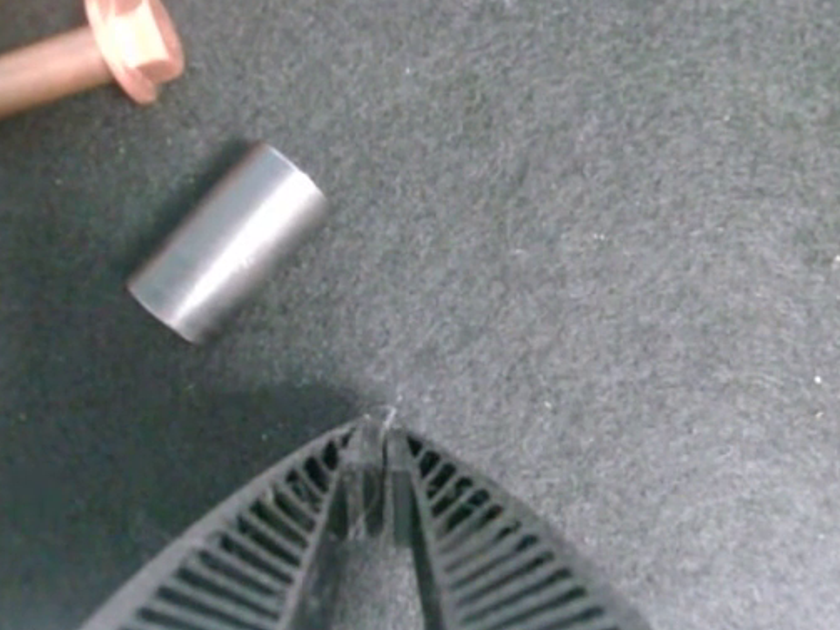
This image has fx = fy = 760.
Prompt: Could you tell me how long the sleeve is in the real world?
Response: I'd guess 0.034m.

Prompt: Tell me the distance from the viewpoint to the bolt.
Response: About 0.136m from the camera.

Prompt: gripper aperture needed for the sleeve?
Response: It's about 0.017m across.

